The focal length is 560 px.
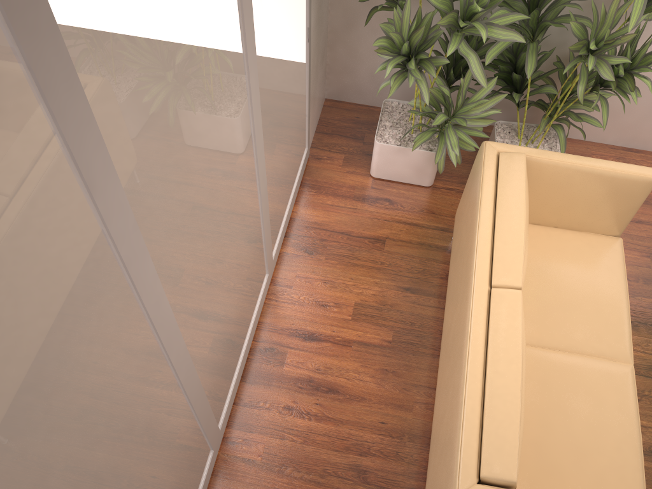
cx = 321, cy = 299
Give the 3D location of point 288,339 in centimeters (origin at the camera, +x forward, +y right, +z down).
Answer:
(309, -19, 22)

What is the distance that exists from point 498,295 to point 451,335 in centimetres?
38

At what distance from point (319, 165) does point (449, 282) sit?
1303 millimetres

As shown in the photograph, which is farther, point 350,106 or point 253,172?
point 350,106

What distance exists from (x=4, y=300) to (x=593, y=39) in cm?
260

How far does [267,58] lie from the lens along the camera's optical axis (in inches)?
89.4

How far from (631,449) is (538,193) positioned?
1.31 m

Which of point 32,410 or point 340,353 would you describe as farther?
point 340,353

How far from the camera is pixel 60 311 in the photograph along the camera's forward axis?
3.61 feet

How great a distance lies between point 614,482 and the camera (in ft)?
7.60

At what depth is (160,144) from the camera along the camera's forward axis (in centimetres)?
141

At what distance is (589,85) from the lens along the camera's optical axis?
3.33m

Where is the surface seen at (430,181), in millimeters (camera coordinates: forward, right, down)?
(3648, 703, -766)

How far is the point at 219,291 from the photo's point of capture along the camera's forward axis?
7.33 feet

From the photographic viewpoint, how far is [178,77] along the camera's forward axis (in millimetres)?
1444

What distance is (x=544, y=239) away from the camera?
298cm

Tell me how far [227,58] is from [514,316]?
143 cm

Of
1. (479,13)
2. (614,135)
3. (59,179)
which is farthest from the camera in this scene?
(614,135)

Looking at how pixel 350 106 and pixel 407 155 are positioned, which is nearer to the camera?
pixel 407 155

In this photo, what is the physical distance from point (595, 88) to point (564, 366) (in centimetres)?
152

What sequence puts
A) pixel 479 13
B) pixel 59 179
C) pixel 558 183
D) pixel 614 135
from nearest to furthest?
pixel 59 179
pixel 479 13
pixel 558 183
pixel 614 135

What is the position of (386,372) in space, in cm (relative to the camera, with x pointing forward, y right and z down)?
(300, 34, 39)

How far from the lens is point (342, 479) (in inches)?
107
